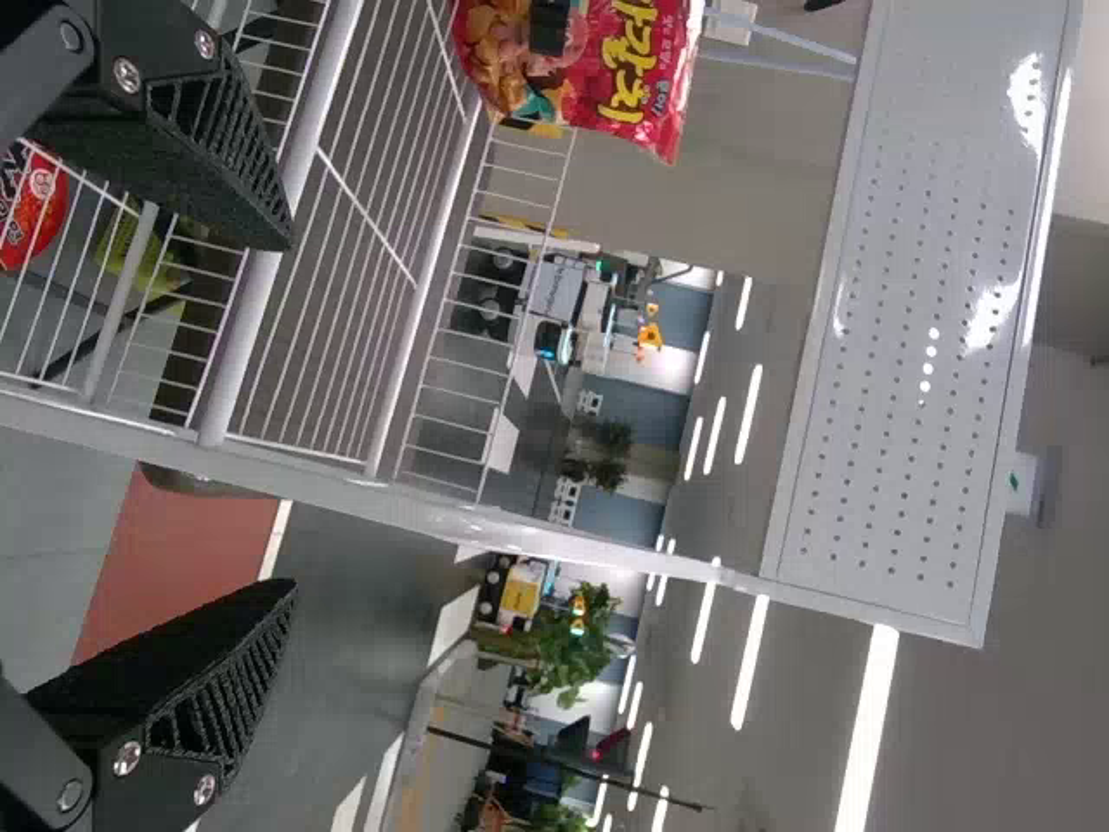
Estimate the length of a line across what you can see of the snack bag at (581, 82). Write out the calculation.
Actual size ≈ 18.8 cm
Edge pixels: (475, 82), (688, 82)
Size in pixels = 688 − 475 = 213 px
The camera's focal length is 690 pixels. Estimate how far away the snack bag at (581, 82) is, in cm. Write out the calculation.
Distance from the camera = focal length × actual size / size in pixels = 690 × 18.8 / 213 = 60.9 cm
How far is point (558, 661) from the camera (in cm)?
839.1
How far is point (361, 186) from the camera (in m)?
0.461
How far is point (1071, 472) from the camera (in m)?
2.338
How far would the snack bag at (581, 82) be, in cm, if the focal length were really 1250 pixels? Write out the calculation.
Distance from the camera = focal length × actual size / size in pixels = 1250 × 18.8 / 213 = 110.3 cm
